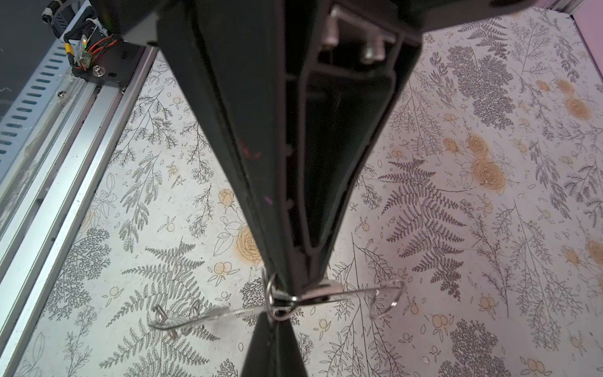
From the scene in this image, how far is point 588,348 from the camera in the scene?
320 millimetres

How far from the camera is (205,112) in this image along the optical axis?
67 mm

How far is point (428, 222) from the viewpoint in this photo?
34.0cm

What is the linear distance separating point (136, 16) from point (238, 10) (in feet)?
0.149

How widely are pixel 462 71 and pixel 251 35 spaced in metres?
0.505

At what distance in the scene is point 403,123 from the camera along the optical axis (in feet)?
1.283

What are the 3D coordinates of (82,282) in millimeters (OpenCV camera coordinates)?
(-211, 84, 247)

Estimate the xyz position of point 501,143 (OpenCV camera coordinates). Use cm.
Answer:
(27.5, -6.0, 40.8)

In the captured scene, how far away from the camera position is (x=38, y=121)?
29.0 cm

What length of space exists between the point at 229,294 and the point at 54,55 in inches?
14.74

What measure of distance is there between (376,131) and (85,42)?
414mm

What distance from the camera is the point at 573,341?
0.320m

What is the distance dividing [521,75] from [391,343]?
452 mm

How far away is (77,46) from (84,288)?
0.284 metres

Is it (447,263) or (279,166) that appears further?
(447,263)

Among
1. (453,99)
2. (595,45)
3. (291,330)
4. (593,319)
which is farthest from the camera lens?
(595,45)

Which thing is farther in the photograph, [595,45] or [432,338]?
[595,45]

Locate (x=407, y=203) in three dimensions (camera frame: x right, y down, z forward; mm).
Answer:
(125, 16, 345)

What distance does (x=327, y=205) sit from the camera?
8.7 cm

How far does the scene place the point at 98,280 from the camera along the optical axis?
9.87 inches

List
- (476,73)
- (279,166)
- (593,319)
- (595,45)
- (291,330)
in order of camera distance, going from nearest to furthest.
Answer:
(279,166)
(291,330)
(593,319)
(476,73)
(595,45)

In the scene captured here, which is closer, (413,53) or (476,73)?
(413,53)

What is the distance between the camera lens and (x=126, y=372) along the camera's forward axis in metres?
0.231
